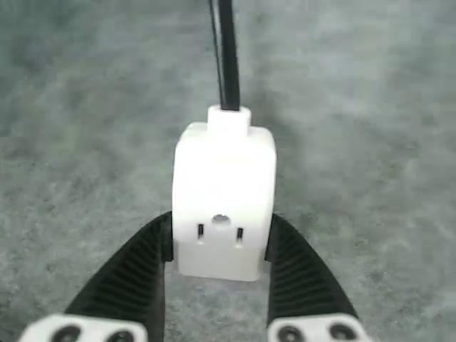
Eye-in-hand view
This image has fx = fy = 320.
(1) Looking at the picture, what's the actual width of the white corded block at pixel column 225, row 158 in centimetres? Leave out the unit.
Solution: 3.1
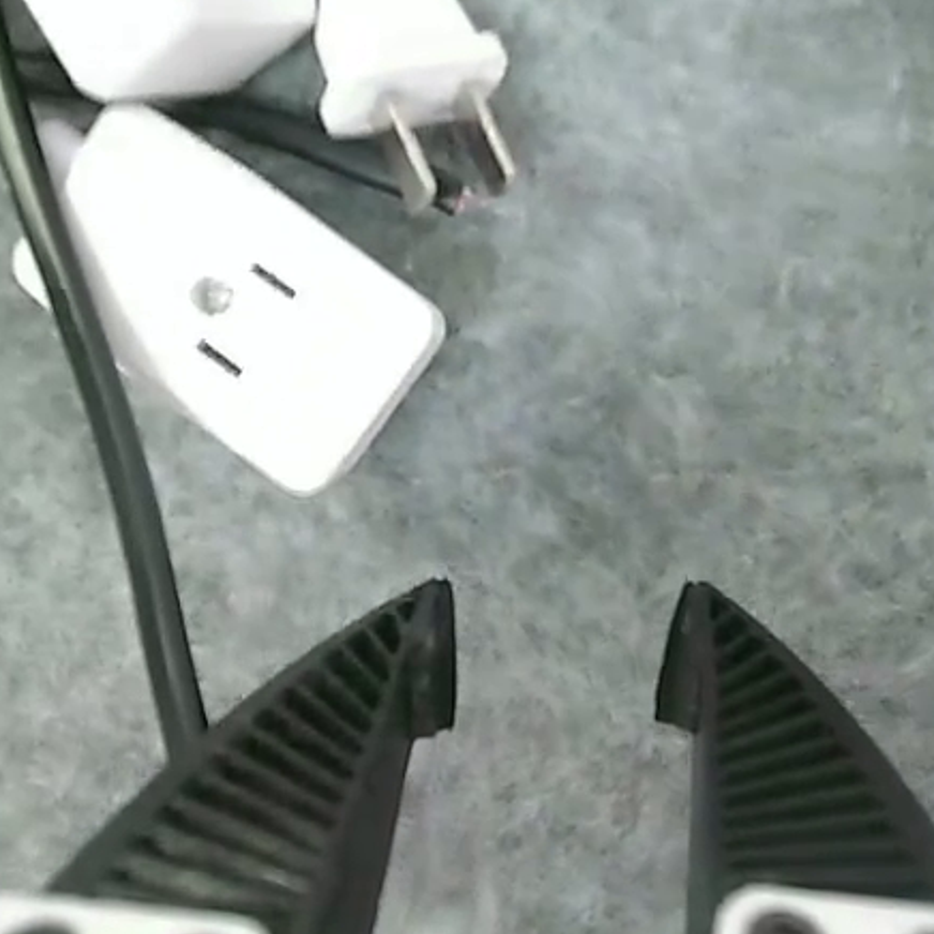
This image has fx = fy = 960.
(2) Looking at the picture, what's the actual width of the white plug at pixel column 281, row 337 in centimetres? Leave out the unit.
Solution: 3.0
